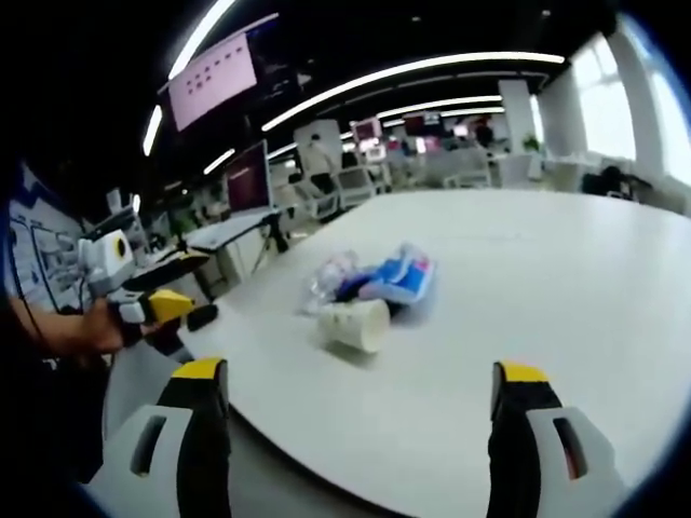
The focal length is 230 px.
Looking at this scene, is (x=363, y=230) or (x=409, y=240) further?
(x=363, y=230)

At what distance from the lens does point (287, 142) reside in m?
4.854

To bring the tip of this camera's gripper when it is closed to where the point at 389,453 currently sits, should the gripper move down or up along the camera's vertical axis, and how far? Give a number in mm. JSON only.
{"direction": "down", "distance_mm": 130}

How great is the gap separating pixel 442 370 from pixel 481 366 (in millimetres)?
49

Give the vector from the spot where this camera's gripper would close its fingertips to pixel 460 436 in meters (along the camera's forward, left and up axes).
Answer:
(0.032, -0.090, -0.114)

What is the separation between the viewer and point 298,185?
9.914 ft

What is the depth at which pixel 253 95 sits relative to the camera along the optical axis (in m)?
0.545

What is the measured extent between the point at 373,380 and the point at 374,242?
44.8cm

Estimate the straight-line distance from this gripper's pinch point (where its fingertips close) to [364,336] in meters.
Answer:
0.147

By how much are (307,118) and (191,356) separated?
5715 mm

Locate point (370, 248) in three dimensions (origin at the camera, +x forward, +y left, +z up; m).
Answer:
(0.621, -0.038, 0.040)

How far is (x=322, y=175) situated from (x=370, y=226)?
2.708 meters

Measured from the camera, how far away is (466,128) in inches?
176.95

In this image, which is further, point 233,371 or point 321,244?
point 321,244

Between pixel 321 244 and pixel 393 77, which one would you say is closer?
pixel 321 244

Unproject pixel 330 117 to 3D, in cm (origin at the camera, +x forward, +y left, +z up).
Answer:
(500.1, 66.8, 376.5)

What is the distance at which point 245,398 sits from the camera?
255 millimetres

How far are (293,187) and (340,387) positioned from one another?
125.40 inches

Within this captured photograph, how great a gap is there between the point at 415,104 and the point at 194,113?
229.31 inches

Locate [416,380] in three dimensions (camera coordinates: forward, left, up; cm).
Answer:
(24.0, -7.0, -13.8)

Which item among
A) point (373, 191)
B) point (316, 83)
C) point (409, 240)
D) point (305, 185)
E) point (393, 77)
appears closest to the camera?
point (409, 240)

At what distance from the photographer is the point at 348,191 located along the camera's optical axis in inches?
112.58

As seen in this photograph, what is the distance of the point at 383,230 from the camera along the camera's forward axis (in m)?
0.730

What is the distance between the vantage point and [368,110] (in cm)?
504.8

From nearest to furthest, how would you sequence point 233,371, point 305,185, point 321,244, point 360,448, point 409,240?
point 360,448
point 233,371
point 409,240
point 321,244
point 305,185

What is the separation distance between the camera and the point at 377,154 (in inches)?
134.56

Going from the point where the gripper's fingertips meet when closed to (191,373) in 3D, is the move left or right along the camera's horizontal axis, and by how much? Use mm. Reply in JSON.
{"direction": "left", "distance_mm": 84}
